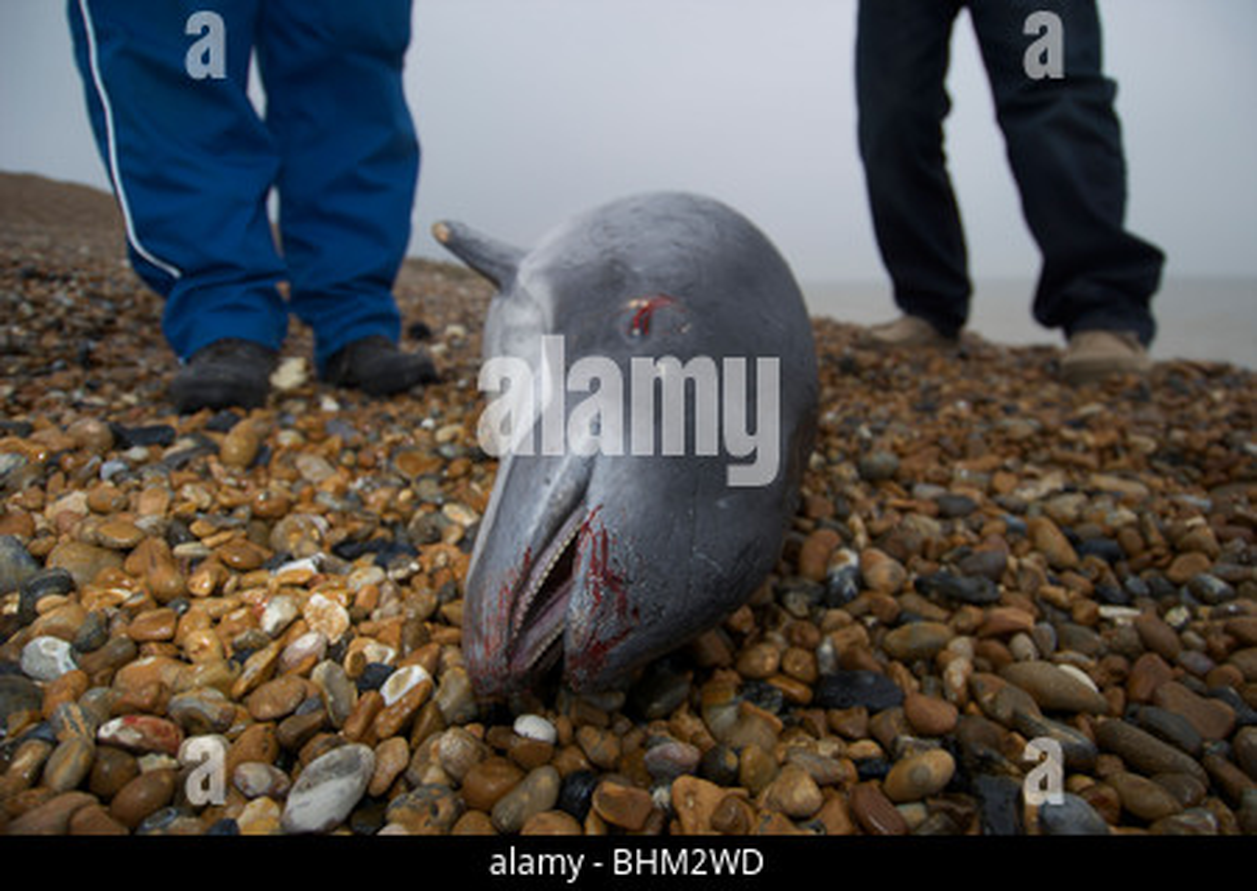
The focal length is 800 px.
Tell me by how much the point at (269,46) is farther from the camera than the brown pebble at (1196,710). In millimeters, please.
548 mm
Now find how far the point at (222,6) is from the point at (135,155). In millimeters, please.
209 mm
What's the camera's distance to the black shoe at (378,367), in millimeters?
1119 mm
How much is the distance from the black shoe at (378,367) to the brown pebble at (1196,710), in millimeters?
981 mm
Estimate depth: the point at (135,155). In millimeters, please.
972 mm
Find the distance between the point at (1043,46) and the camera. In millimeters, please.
1280 mm
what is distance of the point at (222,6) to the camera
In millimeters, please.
973 mm
